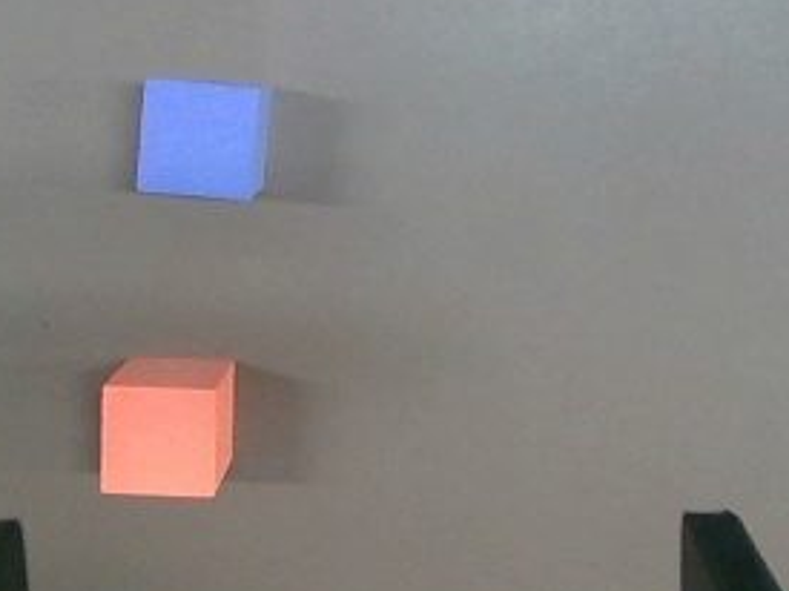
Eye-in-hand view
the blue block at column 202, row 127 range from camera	58.1 centimetres
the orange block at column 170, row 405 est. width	6.9 centimetres
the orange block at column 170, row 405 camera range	59.8 centimetres
